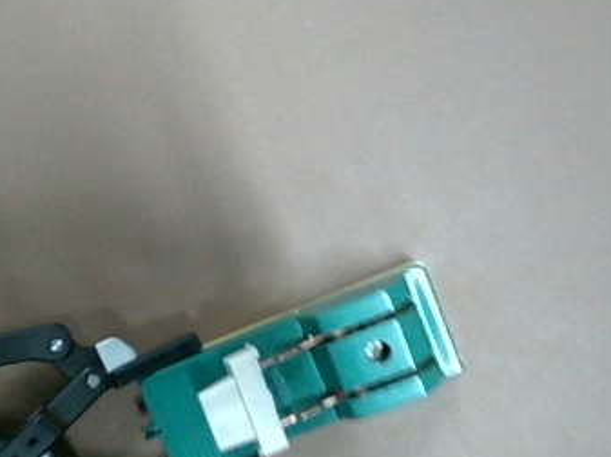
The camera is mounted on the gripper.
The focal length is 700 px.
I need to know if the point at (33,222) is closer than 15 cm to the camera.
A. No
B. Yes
A
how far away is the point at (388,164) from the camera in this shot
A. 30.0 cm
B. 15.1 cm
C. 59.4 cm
A
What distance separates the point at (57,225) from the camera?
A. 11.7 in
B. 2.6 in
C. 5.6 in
A
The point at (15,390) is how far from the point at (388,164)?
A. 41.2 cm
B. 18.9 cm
B
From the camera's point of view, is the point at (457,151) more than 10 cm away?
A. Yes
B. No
A
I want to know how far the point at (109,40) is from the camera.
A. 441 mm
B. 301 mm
B
